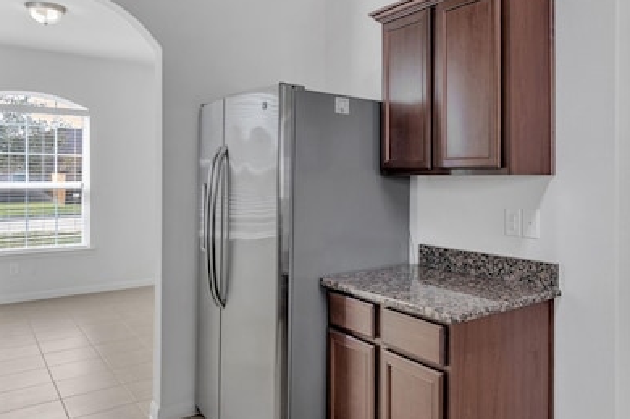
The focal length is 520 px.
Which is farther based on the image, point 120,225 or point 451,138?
point 120,225

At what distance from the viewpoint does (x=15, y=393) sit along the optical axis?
378 centimetres

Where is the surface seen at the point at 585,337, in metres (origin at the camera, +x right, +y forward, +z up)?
(1.13, 2.06, -0.53)

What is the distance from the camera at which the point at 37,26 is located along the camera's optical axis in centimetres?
548

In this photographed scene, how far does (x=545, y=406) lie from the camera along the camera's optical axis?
2180 mm

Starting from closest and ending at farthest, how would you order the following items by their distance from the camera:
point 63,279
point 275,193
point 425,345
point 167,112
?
point 425,345, point 275,193, point 167,112, point 63,279

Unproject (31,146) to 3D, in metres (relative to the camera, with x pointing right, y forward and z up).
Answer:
(-3.27, 6.64, 0.74)

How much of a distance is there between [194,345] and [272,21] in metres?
2.15

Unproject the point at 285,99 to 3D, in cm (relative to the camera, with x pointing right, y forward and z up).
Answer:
(-13, 244, 51)

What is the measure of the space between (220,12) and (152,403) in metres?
2.43

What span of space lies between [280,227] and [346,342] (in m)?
0.62

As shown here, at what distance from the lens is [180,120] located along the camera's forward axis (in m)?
3.26

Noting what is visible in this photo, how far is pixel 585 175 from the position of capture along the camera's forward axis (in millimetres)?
2048

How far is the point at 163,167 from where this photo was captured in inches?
127

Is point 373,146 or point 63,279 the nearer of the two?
point 373,146

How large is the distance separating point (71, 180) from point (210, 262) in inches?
182

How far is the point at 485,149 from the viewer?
6.87ft

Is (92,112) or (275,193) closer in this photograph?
(275,193)

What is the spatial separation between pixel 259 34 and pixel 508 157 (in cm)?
211

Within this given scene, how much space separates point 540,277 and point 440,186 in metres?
0.76

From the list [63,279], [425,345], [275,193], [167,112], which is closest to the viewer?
[425,345]

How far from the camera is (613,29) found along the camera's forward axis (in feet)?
6.35

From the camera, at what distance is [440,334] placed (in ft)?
6.21
